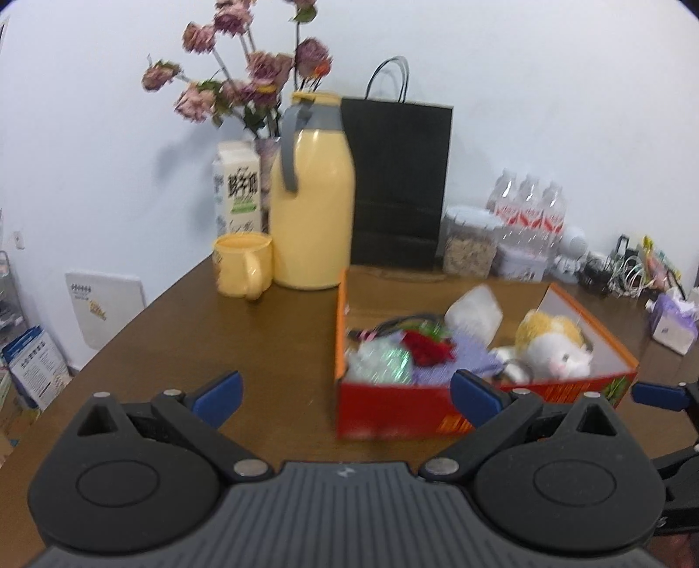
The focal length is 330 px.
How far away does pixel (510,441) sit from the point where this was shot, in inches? 2.8
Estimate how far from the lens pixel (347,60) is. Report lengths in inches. 22.8
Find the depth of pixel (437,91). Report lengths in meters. 0.591
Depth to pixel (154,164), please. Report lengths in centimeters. 71.0
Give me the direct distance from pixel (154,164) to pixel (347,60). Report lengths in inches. 21.8
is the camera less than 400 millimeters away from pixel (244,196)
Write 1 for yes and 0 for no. 0
